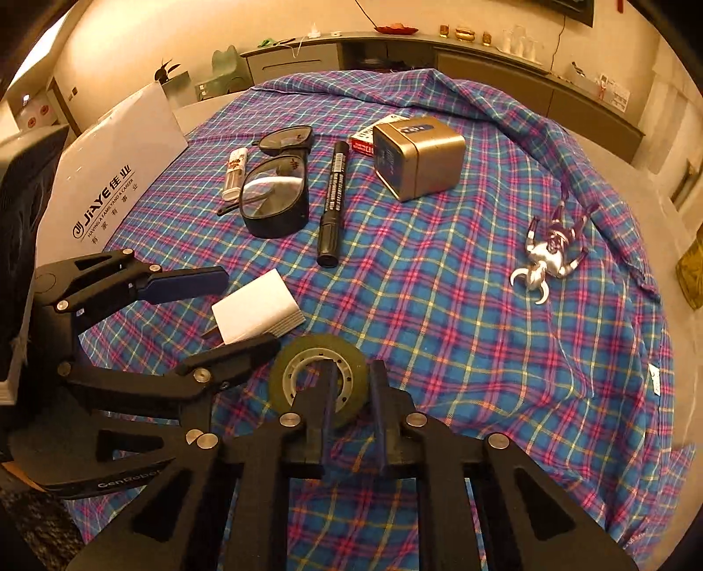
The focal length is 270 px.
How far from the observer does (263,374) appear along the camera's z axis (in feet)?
0.43

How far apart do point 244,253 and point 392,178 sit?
11.5cm

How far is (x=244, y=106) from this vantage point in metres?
0.34

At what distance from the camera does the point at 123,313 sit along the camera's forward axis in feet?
0.53

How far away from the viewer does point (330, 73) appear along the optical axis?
319 mm

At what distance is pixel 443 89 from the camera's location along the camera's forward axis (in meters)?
0.23

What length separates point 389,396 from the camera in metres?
0.09

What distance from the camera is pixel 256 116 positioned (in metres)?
0.30

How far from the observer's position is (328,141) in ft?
0.77

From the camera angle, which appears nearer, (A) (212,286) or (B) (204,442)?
(B) (204,442)

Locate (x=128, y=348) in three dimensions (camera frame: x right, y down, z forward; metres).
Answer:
(-0.161, 0.037, 0.145)

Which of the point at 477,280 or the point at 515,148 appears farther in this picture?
the point at 515,148

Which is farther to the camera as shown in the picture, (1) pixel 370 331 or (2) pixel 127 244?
(2) pixel 127 244

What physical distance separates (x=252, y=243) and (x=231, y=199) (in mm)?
63

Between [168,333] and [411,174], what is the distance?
0.19 metres

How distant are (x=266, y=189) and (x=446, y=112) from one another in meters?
0.24

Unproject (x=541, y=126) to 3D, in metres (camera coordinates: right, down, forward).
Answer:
(0.187, -0.167, 0.174)

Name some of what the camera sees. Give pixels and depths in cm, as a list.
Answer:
- tape roll (320,378): 10.2 cm
- plaid cloth (440,308): 13.9 cm
